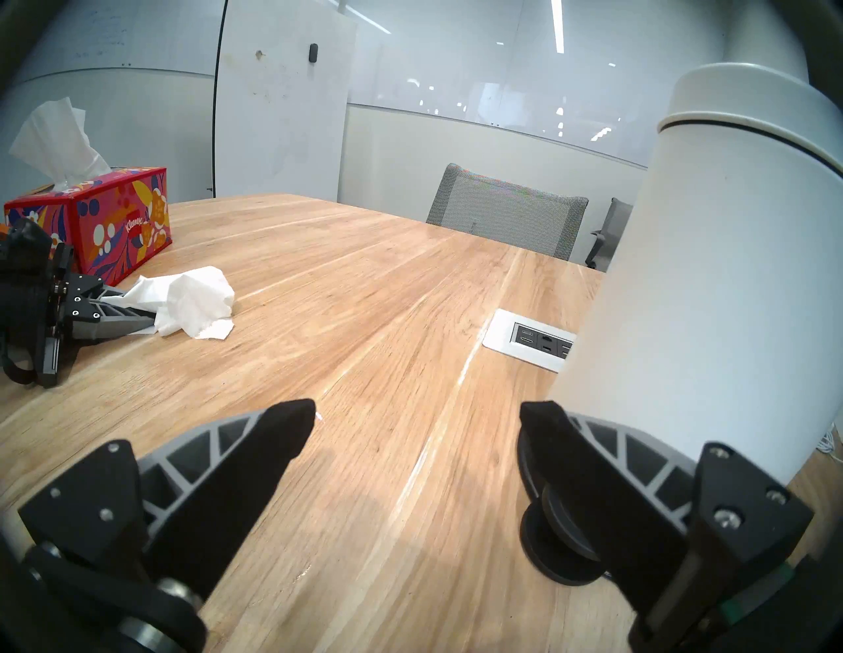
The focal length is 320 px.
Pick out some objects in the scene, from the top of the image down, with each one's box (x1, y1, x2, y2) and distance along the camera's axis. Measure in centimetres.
whiteboard: [344, 0, 725, 166], 186.2 cm
whiteboard: [213, 0, 356, 201], 180.7 cm
gray mesh office chair: [426, 164, 588, 260], 98.9 cm
gray mesh office chair: [585, 198, 633, 272], 203.0 cm

